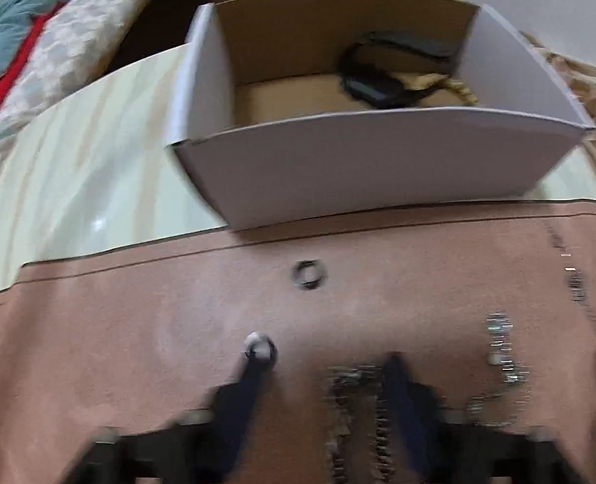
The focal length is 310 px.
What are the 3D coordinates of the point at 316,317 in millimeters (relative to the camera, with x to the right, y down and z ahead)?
(8, 34, 133)

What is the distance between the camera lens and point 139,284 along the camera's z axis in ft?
0.48

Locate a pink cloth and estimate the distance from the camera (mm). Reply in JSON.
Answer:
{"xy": [122, 339], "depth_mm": 135}

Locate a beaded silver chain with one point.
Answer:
(499, 354)

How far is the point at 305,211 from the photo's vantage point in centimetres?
14.3

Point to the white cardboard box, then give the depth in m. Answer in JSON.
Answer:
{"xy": [369, 161], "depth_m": 0.110}

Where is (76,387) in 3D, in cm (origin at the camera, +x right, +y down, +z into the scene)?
(-13.1, 7.7, 12.6)

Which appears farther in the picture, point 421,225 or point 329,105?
point 329,105

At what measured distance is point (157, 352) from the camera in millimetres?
132

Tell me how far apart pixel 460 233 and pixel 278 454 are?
0.466ft

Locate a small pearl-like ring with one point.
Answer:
(259,345)

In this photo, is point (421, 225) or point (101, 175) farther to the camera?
point (101, 175)

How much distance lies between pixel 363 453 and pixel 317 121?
132mm

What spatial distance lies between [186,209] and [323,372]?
0.364ft

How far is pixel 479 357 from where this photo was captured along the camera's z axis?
4.70 inches

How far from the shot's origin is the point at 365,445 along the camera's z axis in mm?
109

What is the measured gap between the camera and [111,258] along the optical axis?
0.15m

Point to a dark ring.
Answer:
(308, 273)

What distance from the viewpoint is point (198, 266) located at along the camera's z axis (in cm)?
14.7

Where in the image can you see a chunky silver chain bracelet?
(358, 432)

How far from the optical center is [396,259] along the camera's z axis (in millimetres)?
141

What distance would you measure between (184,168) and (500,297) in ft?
0.51

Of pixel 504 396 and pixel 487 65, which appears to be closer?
pixel 504 396
